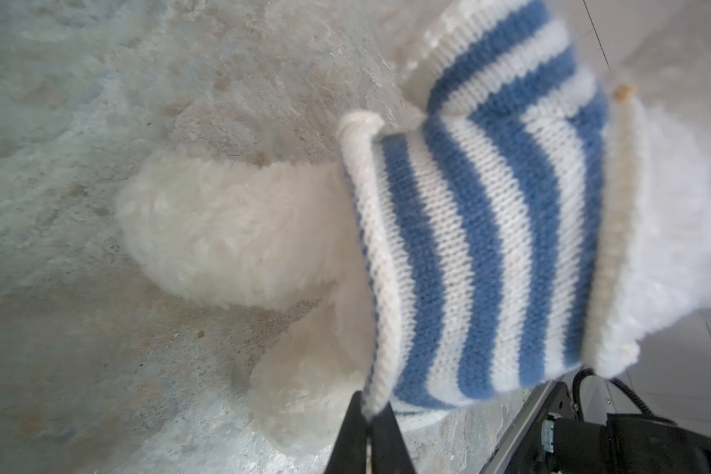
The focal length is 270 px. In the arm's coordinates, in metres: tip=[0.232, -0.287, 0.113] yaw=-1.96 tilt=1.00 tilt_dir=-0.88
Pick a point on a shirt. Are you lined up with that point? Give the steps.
Shirt: at (474, 245)
Spot straight below the gripper: (266, 386)
Gap right in the picture ≈ -0.003 m
Gap up in the picture ≈ 0.039 m
Picture right, in the arm's axes = (cos(yaw), sin(yaw)) = (cos(-1.96), sin(-1.96)) = (-0.379, -0.925)
Picture up, in the arm's axes = (-sin(yaw), cos(yaw)) = (0.925, -0.379)
Move = gap right × picture right + gap up × picture up = -0.003 × (-0.379, -0.925) + 0.039 × (0.925, -0.379) = (0.037, -0.012) m
New position = tip + move = (0.232, -0.287) + (0.037, -0.012) = (0.269, -0.299) m
Distance to move = √(0.037² + (-0.012)²) = 0.039 m
Lined up (within 0.02 m)? 0.039 ≥ 0.02, so no
